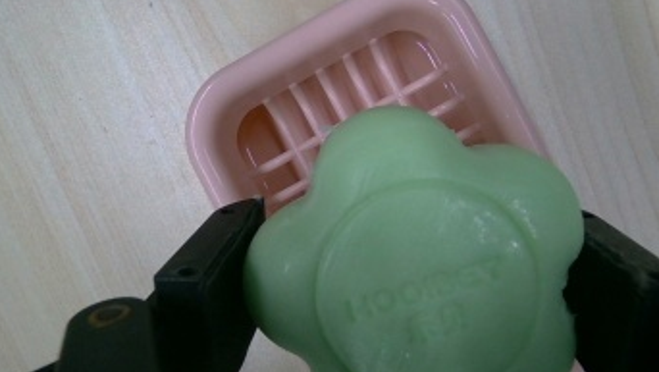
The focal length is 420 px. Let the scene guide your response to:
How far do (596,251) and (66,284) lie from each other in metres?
0.167

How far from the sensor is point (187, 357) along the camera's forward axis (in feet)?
0.228

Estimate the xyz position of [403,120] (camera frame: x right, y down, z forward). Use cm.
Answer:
(1.3, -1.1, 7.1)

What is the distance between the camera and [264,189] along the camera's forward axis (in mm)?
127

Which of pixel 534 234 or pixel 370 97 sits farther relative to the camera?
pixel 370 97

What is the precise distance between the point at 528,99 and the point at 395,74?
0.154ft

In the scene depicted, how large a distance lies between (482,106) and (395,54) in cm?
3.5

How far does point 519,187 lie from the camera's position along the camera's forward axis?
2.73 inches

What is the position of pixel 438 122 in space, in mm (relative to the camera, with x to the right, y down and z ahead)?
(19, -11, 73)

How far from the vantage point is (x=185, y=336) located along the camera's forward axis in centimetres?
6.8

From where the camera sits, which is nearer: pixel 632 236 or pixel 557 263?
pixel 557 263

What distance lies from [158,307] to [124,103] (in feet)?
0.339

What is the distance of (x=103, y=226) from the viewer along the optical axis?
153 mm

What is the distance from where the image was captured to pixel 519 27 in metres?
0.134

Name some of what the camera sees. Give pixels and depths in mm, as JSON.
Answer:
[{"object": "green soap", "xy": [413, 276], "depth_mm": 67}, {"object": "pink dish", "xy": [239, 128], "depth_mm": 124}]

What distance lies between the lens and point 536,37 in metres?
0.134

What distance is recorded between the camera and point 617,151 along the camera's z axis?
0.134m

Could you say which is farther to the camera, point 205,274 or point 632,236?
point 632,236
